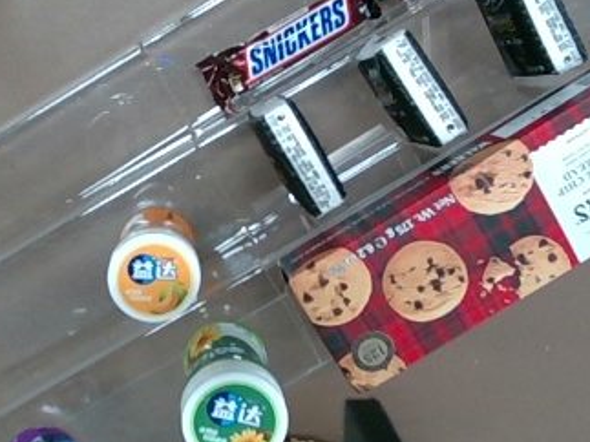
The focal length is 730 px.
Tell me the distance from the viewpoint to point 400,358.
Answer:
45.0 centimetres
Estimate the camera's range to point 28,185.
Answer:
55.7 centimetres
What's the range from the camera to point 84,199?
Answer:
56.3 centimetres
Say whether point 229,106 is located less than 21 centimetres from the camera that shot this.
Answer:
Nope
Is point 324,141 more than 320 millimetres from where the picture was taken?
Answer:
Yep
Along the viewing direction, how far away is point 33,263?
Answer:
56.4 centimetres
